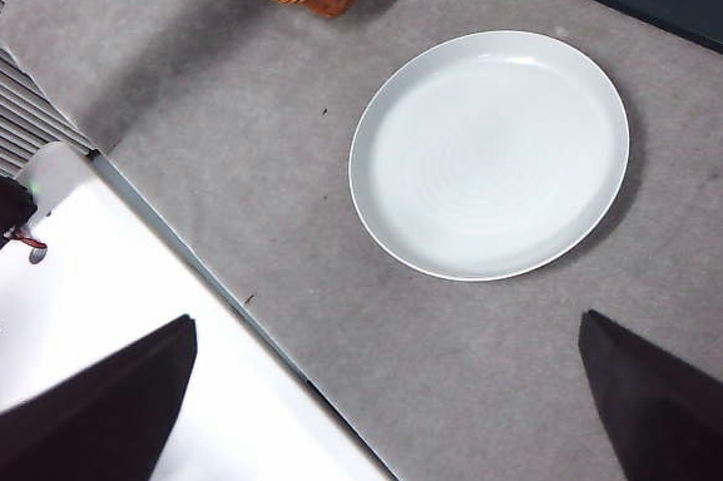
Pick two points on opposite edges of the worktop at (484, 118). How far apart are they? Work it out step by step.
True span: about 33.1 cm
Edge pixels: (262, 323), (605, 8)
Apparent span = sqrt((605 - 262)^2 + (323 - 8)^2) = 466 px
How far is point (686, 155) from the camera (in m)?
0.346
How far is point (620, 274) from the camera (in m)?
0.331
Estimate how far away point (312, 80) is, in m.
0.474
